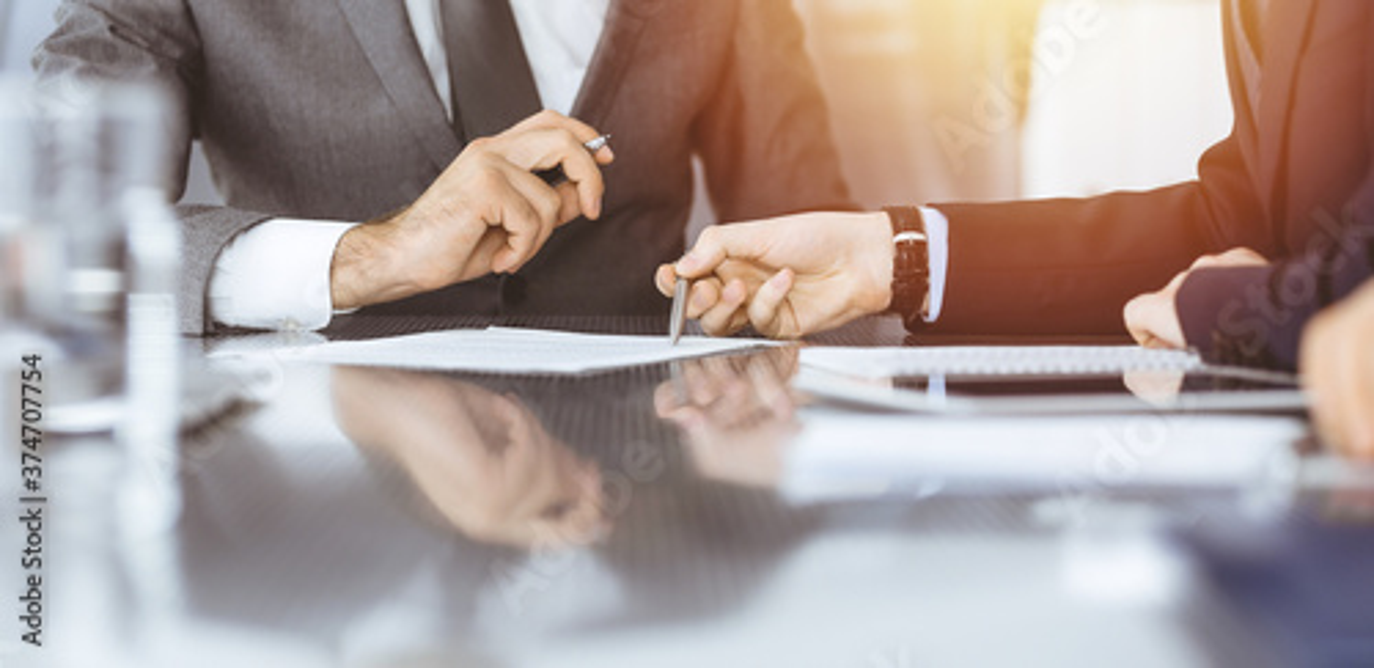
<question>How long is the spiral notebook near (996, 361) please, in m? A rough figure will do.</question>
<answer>0.19</answer>
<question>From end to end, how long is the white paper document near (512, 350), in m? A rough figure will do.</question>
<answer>0.27</answer>
